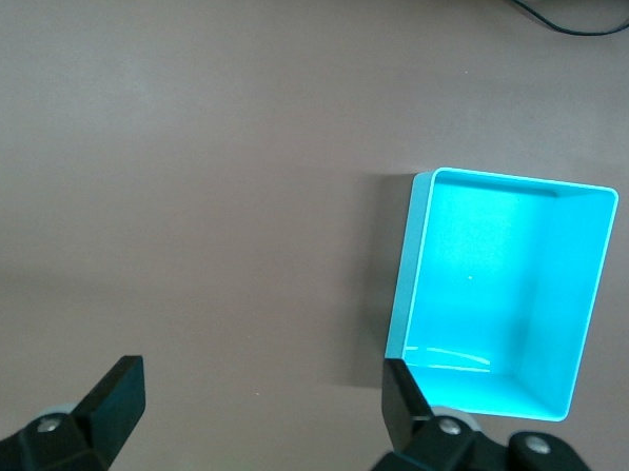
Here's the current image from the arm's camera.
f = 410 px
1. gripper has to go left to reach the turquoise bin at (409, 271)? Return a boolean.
False
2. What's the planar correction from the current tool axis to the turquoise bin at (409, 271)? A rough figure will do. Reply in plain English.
Aligning the claw with the turquoise bin at (409, 271) in the end effector's frame takes 17 centimetres to the right and 6 centimetres down.
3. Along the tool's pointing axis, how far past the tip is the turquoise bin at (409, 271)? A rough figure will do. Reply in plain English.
Ignoring sideways offset, the turquoise bin at (409, 271) is ahead of the fingertips along the tool axis by 39 centimetres.
